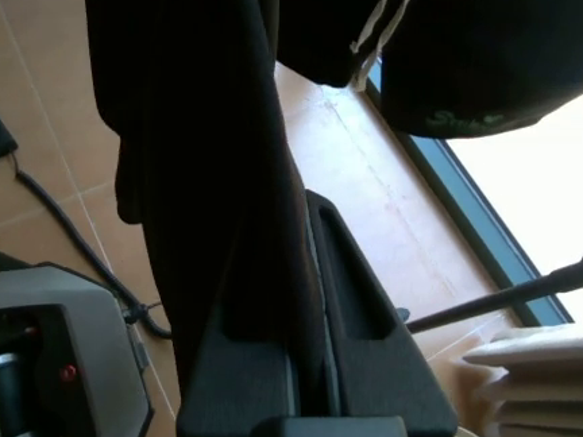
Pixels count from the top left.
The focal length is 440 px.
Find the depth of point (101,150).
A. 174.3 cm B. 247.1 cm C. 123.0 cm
C. 123.0 cm
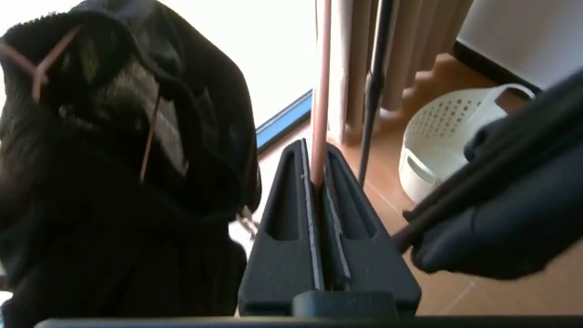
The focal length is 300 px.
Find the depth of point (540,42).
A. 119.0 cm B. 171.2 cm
A. 119.0 cm
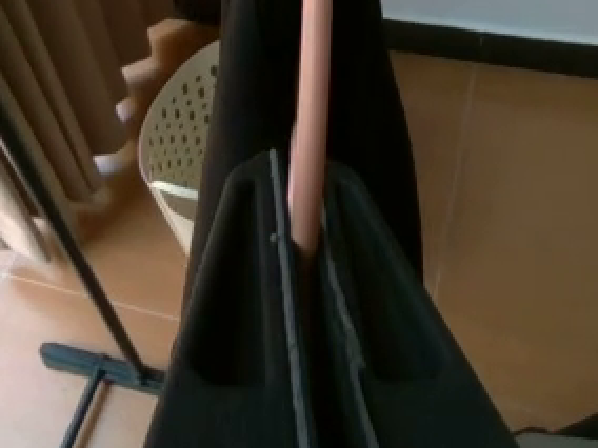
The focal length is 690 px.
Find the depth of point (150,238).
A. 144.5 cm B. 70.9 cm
A. 144.5 cm
